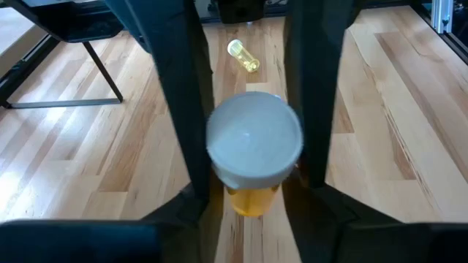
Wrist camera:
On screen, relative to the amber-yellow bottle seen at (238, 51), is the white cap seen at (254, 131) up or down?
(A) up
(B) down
(B)
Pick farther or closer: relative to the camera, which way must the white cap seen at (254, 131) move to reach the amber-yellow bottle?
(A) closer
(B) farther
(B)
